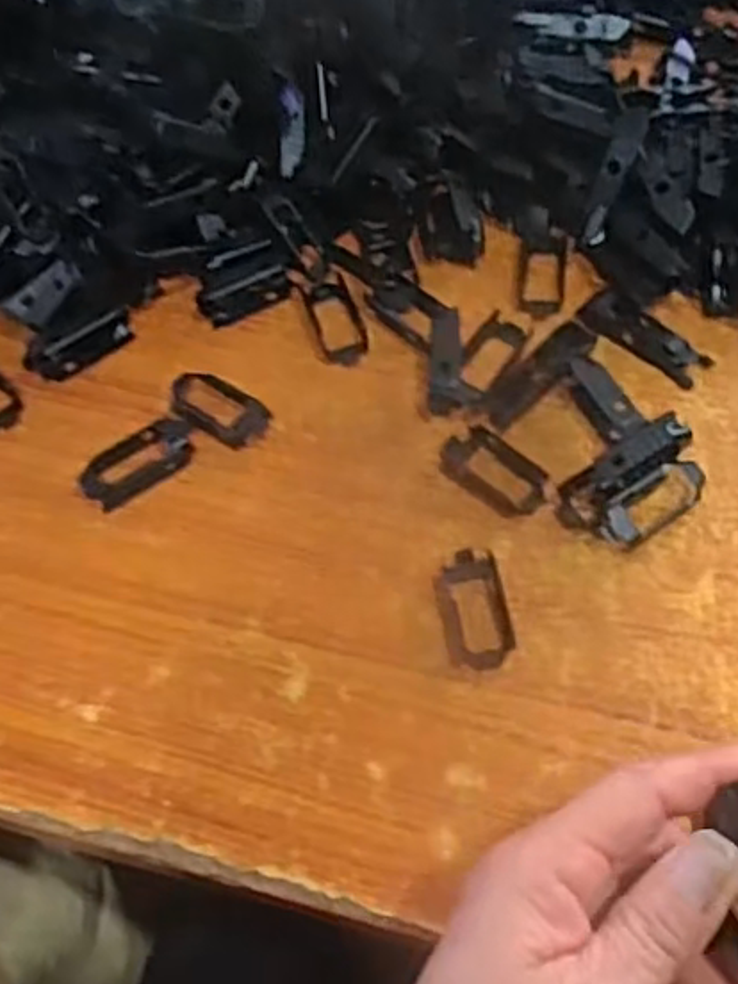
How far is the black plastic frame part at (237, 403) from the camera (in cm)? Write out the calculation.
Edges: (172, 382), (266, 433)
Actual span ≈ 4.8 cm
Span in the image = √((266 - 172)² + (433 - 382)²) = 107 px
Focal length ≈ 1020 px
Depth = focal length × actual span / span in the image = 1020 × 4.8 / 107 = 45.8 cm
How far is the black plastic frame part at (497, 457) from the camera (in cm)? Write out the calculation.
Edges: (448, 437), (540, 507)
Actual span ≈ 4.9 cm
Span in the image = √((540 - 448)² + (507 - 437)²) = 116 px
Depth = focal length × actual span / span in the image = 1020 × 4.9 / 116 = 43.1 cm
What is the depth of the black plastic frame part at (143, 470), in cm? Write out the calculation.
Edges: (81, 495), (193, 428)
Actual span ≈ 5.6 cm
Span in the image = √((193 - 81)² + (495 - 428)²) = 131 px
Depth = focal length × actual span / span in the image = 1020 × 5.6 / 131 = 43.6 cm
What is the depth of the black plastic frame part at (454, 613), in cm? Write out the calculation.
Edges: (460, 549), (490, 670)
Actual span ≈ 4.9 cm
Span in the image = √((490 - 460)² + (670 - 549)²) = 125 px
Depth = focal length × actual span / span in the image = 1020 × 4.9 / 125 = 40.0 cm
